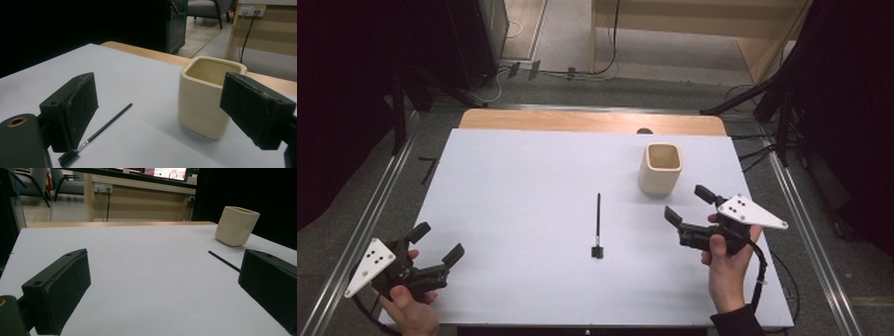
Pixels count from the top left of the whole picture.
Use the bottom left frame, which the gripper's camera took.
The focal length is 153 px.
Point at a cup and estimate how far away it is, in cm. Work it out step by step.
Position in the image: (236, 226)
Edges: (219, 219), (251, 232)
Size in the image = sqrt((251 - 219)**2 + (232 - 219)**2) = 35 px
Physical size ~ 9.9 cm
Distance = focal length * physical size / size in the image = 153 * 9.9 / 35 = 43.3 cm
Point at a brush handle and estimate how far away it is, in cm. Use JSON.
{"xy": [224, 261], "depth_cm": 37.4}
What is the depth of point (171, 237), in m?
0.461
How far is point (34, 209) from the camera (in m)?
2.529
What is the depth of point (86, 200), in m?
1.779
